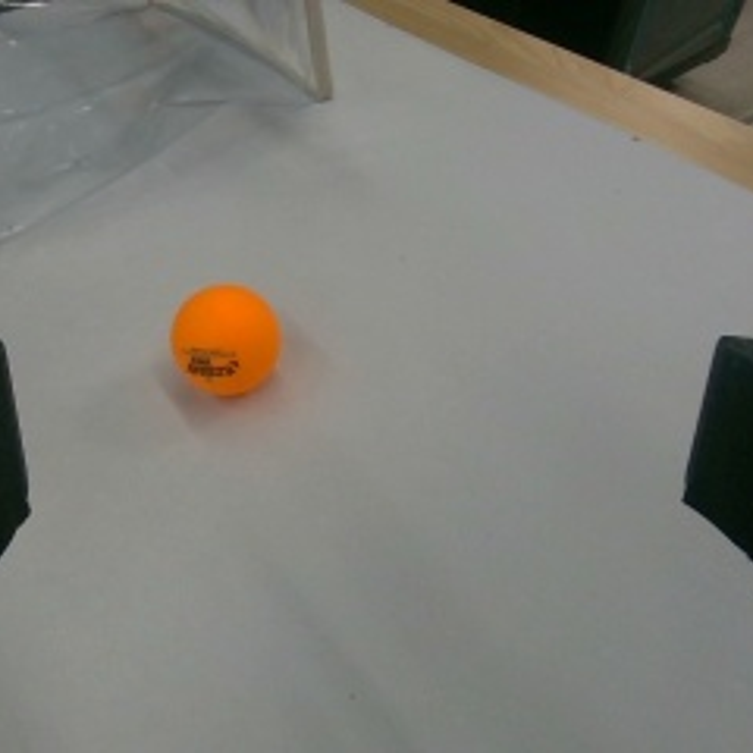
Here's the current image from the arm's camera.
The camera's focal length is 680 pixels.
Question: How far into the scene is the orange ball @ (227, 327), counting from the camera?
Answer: 0.234 metres or so.

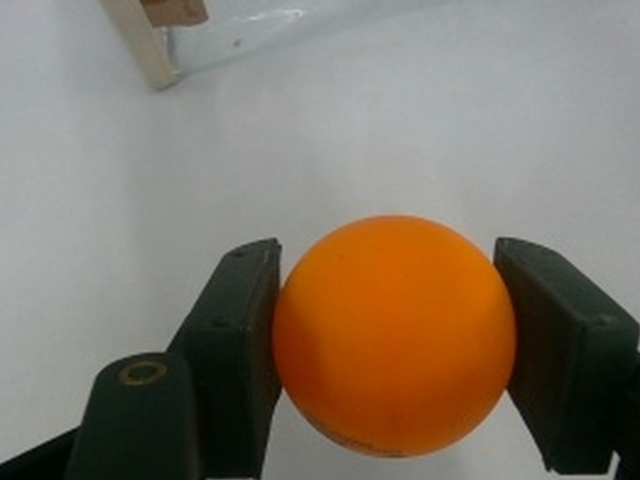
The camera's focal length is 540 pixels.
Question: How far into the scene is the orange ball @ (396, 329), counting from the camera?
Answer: 0.085 metres or so.

